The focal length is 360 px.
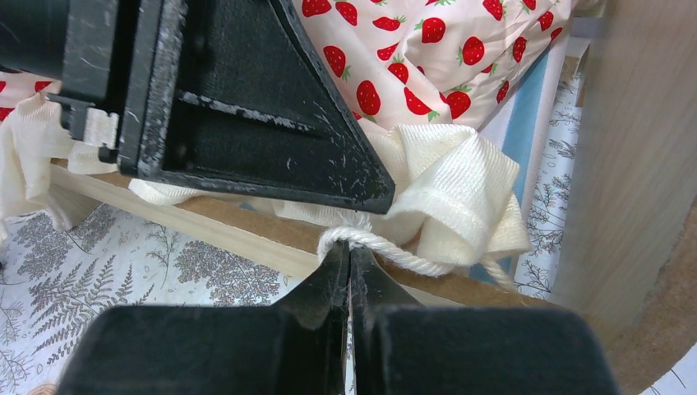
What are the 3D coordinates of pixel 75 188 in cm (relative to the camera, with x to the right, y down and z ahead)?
(-24.2, -1.2, 30.8)

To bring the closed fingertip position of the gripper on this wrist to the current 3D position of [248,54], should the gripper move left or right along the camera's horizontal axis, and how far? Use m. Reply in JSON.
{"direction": "left", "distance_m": 0.030}

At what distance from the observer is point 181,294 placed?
1.043ft

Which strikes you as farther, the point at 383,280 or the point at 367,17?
the point at 367,17

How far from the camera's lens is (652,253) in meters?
0.084

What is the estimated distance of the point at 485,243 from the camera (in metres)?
0.121

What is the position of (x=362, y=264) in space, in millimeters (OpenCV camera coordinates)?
(3, 19, 108)

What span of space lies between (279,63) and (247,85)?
12 millimetres

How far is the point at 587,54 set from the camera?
1.225 feet

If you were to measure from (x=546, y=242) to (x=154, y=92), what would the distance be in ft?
0.942

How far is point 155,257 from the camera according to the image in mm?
351

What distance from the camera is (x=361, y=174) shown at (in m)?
0.128

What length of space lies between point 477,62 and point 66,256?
440mm

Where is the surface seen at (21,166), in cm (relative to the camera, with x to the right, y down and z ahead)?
(-25.3, -2.7, 27.0)

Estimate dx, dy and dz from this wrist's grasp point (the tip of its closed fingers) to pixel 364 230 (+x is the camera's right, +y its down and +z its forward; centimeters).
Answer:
(0.6, -0.7, -1.1)

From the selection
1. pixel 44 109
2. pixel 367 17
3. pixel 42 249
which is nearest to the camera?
pixel 367 17

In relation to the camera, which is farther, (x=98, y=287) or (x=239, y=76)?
(x=98, y=287)

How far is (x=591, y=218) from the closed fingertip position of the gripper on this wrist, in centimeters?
11.2

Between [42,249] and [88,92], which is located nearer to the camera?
[88,92]

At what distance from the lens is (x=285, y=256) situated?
0.194m

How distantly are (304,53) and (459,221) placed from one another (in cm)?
7.2

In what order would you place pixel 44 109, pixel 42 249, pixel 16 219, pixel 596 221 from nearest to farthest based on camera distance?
pixel 596 221 < pixel 44 109 < pixel 42 249 < pixel 16 219

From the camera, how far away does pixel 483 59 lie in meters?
0.212

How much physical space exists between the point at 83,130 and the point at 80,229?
15.70 inches

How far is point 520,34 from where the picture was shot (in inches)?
8.93

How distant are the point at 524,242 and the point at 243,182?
0.325 feet

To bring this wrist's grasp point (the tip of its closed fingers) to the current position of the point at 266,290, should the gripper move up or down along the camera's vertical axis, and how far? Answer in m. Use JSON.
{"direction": "down", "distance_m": 0.057}
